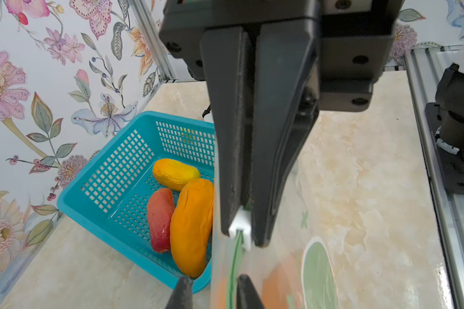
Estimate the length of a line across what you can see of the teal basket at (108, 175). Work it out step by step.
Actual size ≈ 26.2 cm
Opposite edges: (112, 247), (201, 120)
Apparent size = √((201 - 112)² + (247 - 120)²) = 155 px
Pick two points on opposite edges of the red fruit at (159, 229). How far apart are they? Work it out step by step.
Actual size ≈ 11.3 cm
Opposite edges: (159, 252), (161, 188)
Apparent size = √((161 - 159)² + (252 - 188)²) = 64 px
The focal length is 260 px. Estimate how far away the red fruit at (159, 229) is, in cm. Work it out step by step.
Distance = focal length · actual size / apparent size = 260 · 11.3 / 64 = 45.9 cm
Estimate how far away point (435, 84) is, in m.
0.56
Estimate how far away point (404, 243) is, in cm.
37.3
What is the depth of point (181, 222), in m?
0.41
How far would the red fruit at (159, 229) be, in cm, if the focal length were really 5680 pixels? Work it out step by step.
Distance = focal length · actual size / apparent size = 5680 · 11.3 / 64 = 1002.9 cm
